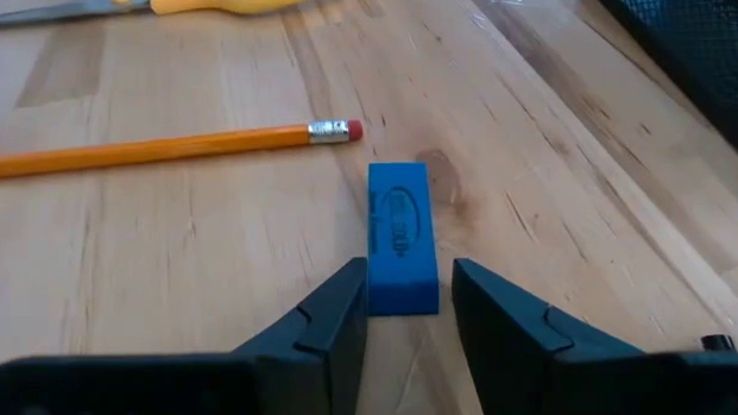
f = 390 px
When you look at this picture and think about how far things are from the camera, which would you say is nearer, pixel <201, 137> or pixel <54, 87>? -> Pixel <201, 137>.
Give me the range from the camera to pixel <494, 136>. Say it as you would aloud. -> Fourteen centimetres.
What's the depth of the pencil at <171, 146> in this frame? Say it as you would aloud. -> Fourteen centimetres.
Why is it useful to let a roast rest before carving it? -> Resting helps the meat hold on to its juices when it is cut.
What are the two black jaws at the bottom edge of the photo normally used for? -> They are used for gripping and picking up objects.
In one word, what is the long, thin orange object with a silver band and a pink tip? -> Pencil
Which object, pixel <353, 400> or pixel <20, 51>, has more distance to the camera? -> Pixel <20, 51>.
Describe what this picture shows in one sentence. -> A blue block sits between two black gripper jaws on a wooden surface, with an orange pencil to its left and part of a yellow-handled tool at the top.
